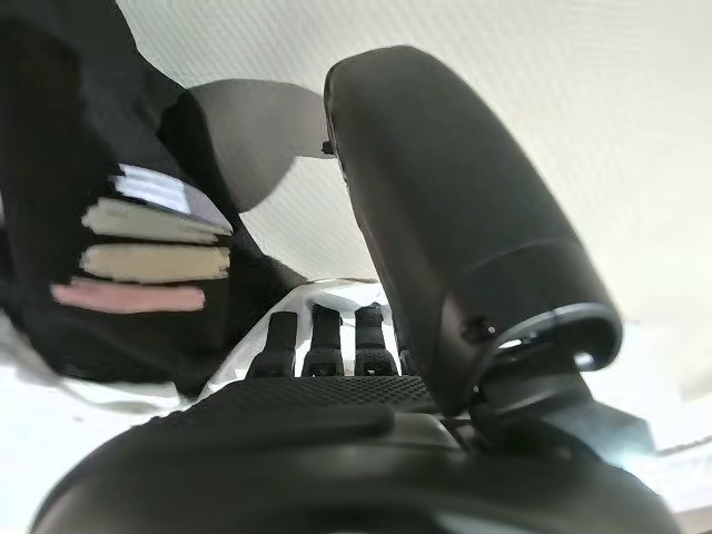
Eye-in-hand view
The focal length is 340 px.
- 3D distance between pixel (96, 172) and pixel (49, 51): 4 centimetres
- pixel (96, 172) camera distance: 13 centimetres
- pixel (49, 51) z-depth: 11 centimetres
